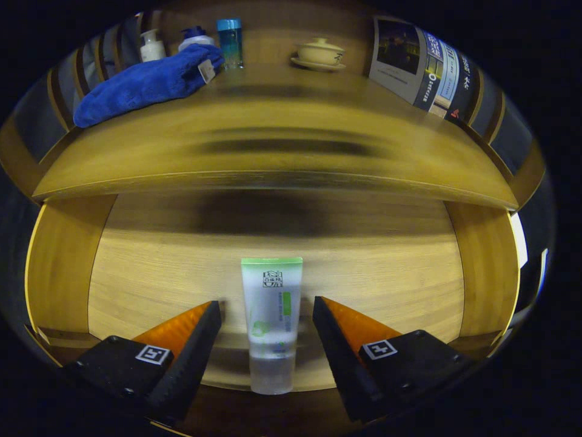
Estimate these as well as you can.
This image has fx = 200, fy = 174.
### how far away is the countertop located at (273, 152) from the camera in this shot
0.09 m.

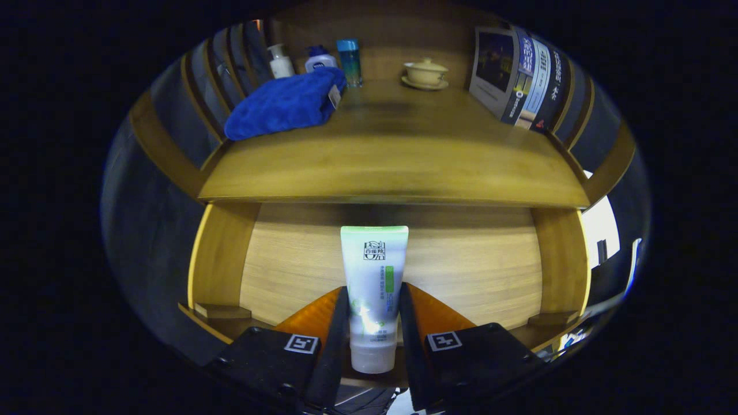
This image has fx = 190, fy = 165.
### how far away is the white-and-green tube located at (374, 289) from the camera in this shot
0.11 m.

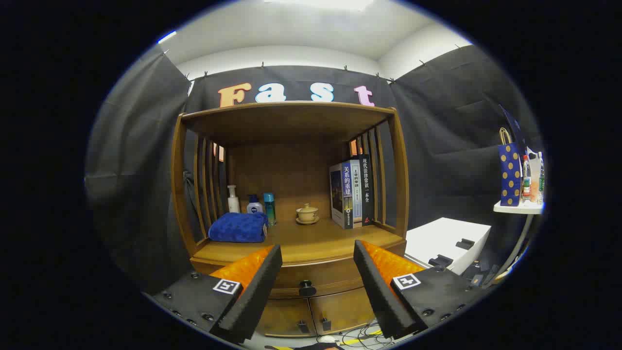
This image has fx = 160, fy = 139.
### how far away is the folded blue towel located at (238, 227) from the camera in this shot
0.42 m.

